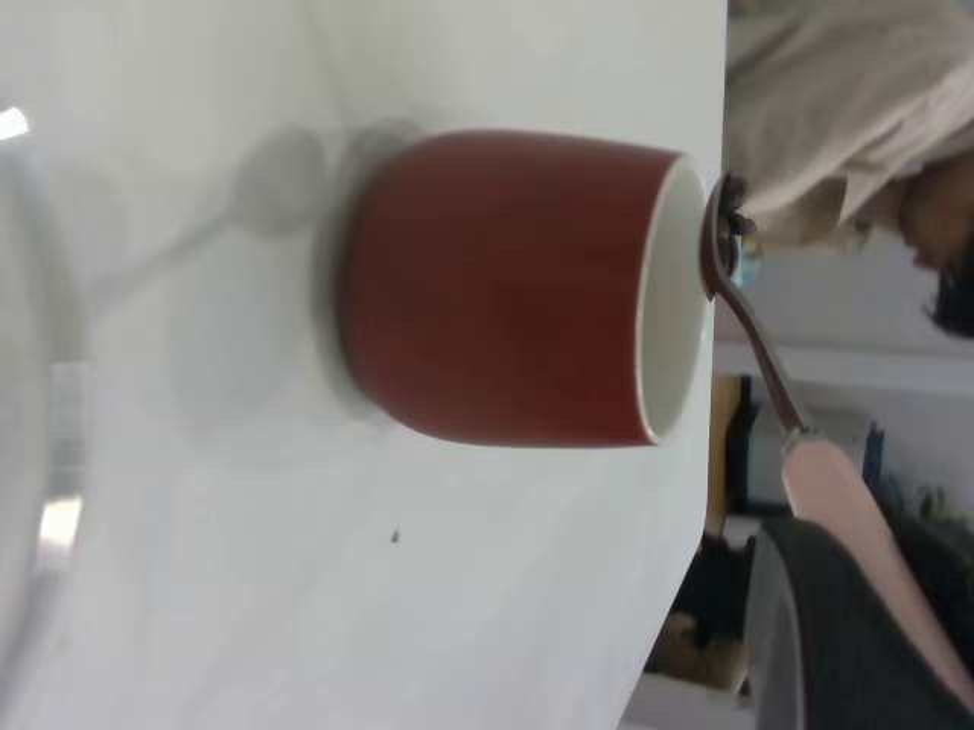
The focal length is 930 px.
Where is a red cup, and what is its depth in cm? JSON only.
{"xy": [522, 295], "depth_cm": 22.9}
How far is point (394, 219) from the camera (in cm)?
24.5
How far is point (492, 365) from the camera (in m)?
0.236
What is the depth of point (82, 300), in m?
0.185
